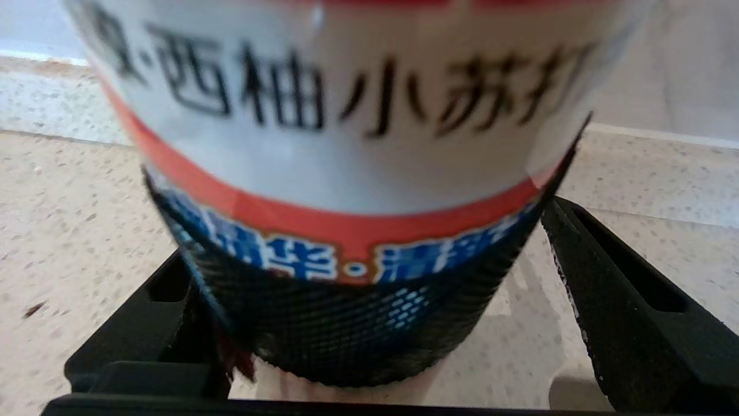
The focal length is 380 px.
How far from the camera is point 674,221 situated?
211mm

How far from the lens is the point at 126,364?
2.40 inches

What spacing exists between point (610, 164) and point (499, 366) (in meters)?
0.128

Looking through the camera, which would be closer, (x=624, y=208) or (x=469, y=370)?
(x=469, y=370)

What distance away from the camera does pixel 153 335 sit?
0.226ft

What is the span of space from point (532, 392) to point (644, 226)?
124 mm

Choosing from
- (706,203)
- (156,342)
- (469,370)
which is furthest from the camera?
(706,203)

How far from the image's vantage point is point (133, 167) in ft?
0.692

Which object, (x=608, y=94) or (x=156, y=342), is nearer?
(x=156, y=342)

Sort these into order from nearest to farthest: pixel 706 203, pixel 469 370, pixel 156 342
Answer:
1. pixel 156 342
2. pixel 469 370
3. pixel 706 203

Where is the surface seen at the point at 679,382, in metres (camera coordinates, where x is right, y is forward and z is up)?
(0.054, 0.064, -0.029)

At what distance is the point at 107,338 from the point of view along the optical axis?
0.069 metres

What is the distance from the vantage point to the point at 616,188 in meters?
0.207

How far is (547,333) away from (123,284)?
0.624 ft

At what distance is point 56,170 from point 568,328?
278mm

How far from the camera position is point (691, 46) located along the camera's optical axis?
0.572 ft

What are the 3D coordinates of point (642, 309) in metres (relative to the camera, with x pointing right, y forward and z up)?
(0.055, 0.075, -0.020)

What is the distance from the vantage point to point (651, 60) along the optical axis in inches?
7.15

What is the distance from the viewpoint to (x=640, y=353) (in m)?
0.074

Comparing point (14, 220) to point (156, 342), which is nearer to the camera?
point (156, 342)

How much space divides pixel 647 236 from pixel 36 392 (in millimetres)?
289

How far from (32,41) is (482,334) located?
0.287 metres

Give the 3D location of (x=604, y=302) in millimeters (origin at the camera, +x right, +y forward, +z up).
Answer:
(54, 86, -21)
